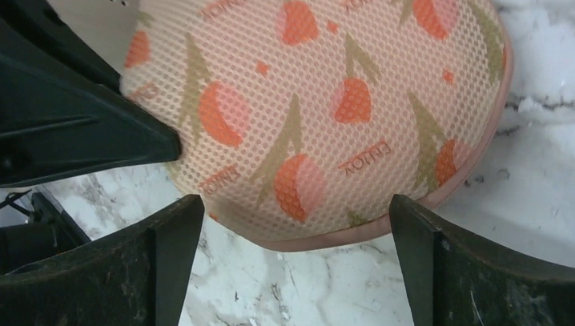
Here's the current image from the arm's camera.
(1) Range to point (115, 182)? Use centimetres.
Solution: It's 42.6 cm away.
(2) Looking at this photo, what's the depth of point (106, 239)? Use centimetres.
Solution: Estimated at 9.7 cm.
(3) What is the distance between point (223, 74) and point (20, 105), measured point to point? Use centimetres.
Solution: It comes to 8.6 cm.
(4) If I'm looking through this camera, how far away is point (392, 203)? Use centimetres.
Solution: About 14.3 cm.
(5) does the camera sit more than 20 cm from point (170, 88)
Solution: no
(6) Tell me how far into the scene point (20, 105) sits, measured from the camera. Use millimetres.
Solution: Point (20, 105) sits about 153 mm away.
